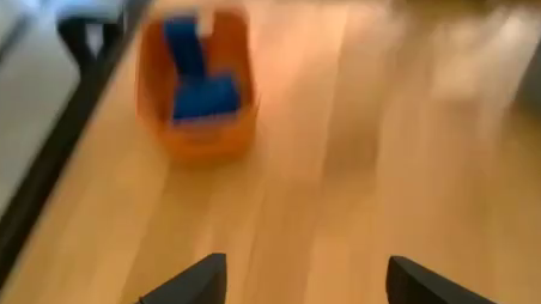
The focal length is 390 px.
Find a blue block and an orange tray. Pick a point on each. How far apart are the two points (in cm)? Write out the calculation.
Blue block: at (210, 95), depth ≈ 37.6 cm
Orange tray: at (212, 139), depth ≈ 32.8 cm
Gap in the image plane ≈ 5.2 cm
Depth gap = 37.6 − 32.8 = 4.8 cm
Total distance = √(gap in the image plane² + depth gap²) = √(5.2² + 4.8²) = 7.1 cm
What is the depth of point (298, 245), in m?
0.319
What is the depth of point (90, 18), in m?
0.425
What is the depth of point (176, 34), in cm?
36.5
